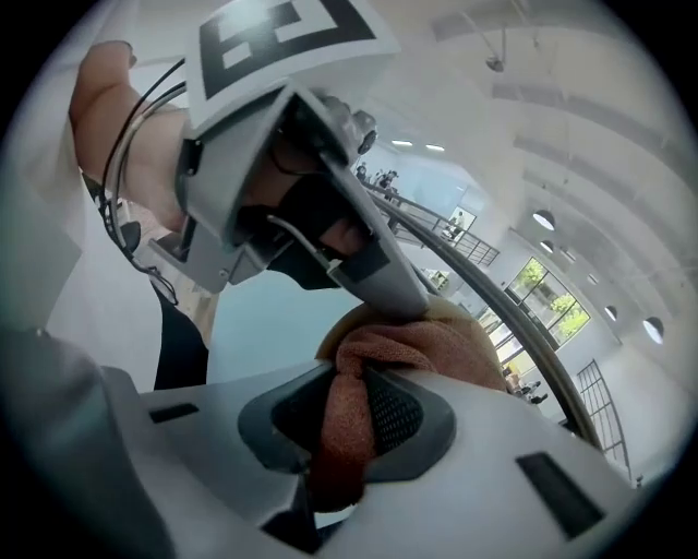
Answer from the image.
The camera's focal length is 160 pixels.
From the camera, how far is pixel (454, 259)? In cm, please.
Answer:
Pixel (454, 259) sits about 69.4 centimetres away.
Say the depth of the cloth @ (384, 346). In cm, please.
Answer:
That's 7.4 centimetres.
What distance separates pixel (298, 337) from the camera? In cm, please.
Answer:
The depth is 40.0 centimetres.
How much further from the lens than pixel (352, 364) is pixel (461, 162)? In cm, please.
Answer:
I'd say 241.5 centimetres.
